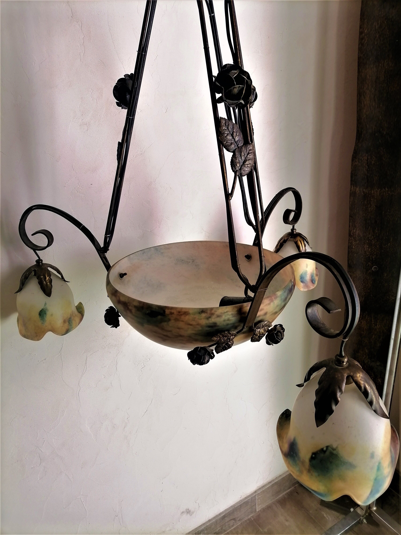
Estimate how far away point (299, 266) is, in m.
0.964
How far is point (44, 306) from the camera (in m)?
0.744
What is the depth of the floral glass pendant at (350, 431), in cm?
48.1
